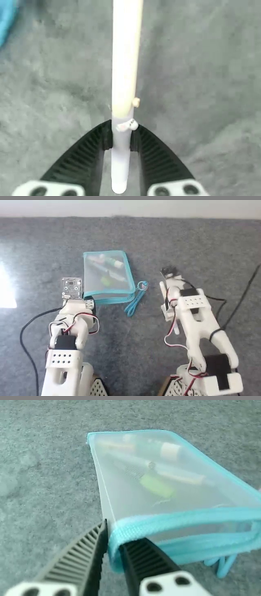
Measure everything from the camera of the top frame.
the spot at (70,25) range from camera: 12.1 centimetres
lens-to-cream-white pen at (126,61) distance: 9.4 centimetres
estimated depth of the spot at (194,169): 15.6 centimetres
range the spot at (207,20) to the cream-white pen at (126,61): 6.5 centimetres
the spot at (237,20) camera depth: 11.9 centimetres
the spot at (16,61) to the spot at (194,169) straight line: 16.1 centimetres
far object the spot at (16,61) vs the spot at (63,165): the spot at (16,61)
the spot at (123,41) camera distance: 8.9 centimetres
